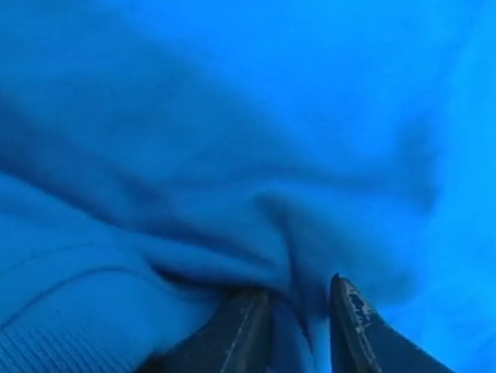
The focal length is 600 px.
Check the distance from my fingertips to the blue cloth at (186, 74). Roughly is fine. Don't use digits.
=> six centimetres
